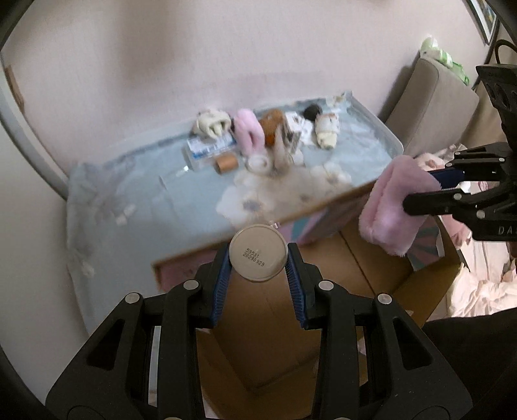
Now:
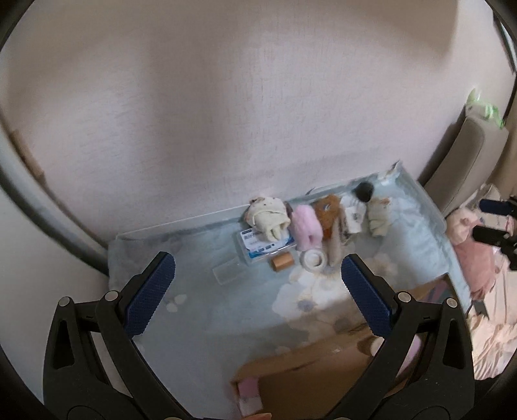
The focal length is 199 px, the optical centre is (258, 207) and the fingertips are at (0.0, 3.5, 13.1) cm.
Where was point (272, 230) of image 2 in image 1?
[212, 127]
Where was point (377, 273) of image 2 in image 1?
[327, 179]
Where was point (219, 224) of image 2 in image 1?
[170, 139]
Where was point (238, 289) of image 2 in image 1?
[183, 193]
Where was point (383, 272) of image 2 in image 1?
[334, 179]
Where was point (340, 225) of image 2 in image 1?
[282, 130]
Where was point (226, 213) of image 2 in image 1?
[176, 127]
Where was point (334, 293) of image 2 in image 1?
[281, 196]
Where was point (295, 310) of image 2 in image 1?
[241, 211]
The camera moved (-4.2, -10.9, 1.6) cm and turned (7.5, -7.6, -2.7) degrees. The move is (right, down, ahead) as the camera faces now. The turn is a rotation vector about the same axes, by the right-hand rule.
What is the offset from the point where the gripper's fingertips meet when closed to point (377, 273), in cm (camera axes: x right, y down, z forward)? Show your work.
In image 1: (327, 179)
Lens distortion: too large to triangulate
Depth by eye ~ 27.7 cm
Right of the camera ~ 19.8 cm
Down from the camera ~ 11.0 cm
From the fingertips = (right, down, depth) - fingertips = (19.8, 11.0, 27.7) - (0.0, 3.5, 13.1) = (19.8, 7.5, 14.6) cm
Between the fingers? no
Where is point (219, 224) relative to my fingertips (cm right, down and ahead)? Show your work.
In image 1: (170, 139)
Lens distortion: too large to triangulate
Depth by eye ~ 32.4 cm
Right of the camera ~ -6.6 cm
Down from the camera ~ 2.7 cm
From the fingertips = (right, down, depth) - fingertips = (-6.6, 2.7, 32.4) - (0.0, 3.5, 13.1) = (-6.6, -0.8, 19.3) cm
Between the fingers? no
